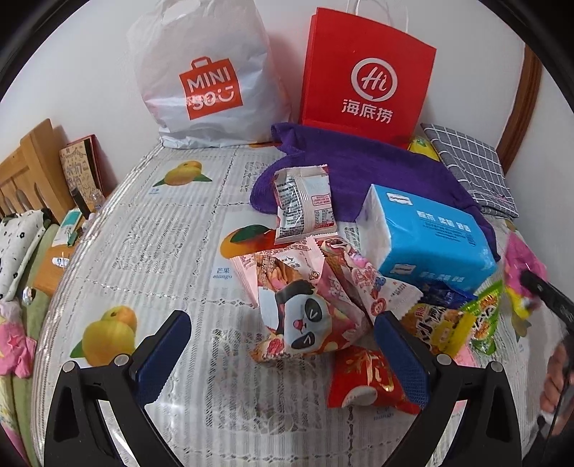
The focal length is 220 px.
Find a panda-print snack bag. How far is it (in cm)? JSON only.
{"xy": [307, 318], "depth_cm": 12.4}
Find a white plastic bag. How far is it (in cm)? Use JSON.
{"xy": [210, 84], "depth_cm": 25.7}
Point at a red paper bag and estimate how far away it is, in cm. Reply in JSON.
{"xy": [367, 72], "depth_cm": 25.8}
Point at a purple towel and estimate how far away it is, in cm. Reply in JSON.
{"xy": [357, 162], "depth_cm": 34.6}
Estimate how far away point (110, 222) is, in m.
0.214
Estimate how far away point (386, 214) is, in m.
0.173
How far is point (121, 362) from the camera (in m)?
0.058
